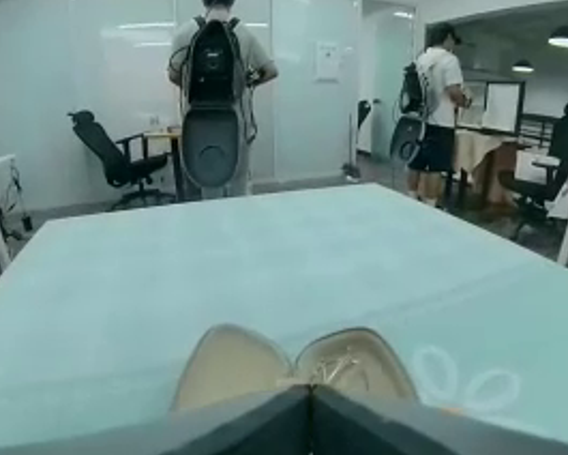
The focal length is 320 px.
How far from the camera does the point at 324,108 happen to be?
3.70 meters

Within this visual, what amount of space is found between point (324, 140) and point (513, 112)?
221.7 centimetres

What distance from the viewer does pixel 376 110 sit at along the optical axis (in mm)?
4590

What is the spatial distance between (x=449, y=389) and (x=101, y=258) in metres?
0.47

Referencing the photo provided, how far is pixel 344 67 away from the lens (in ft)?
11.79

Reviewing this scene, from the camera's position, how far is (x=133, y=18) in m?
2.77

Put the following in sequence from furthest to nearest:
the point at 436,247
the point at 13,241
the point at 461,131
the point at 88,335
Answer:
the point at 461,131 → the point at 13,241 → the point at 436,247 → the point at 88,335

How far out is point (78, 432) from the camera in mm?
195

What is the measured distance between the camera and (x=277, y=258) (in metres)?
0.45

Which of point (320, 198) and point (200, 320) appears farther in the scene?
point (320, 198)

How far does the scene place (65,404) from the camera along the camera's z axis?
0.22 meters

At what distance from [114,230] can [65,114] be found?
3.25 m

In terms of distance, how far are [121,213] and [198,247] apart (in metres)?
0.25

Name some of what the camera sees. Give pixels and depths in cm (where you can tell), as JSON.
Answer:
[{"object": "case", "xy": [219, 370], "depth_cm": 20.6}, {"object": "glasses", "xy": [350, 365]}]

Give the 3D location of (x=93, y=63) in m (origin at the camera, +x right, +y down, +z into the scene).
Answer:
(-1.915, -1.621, 2.818)

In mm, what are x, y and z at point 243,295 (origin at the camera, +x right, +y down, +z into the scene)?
(-47, 77, 366)

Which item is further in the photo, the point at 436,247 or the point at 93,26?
the point at 93,26

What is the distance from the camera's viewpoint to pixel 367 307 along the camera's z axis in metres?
0.33
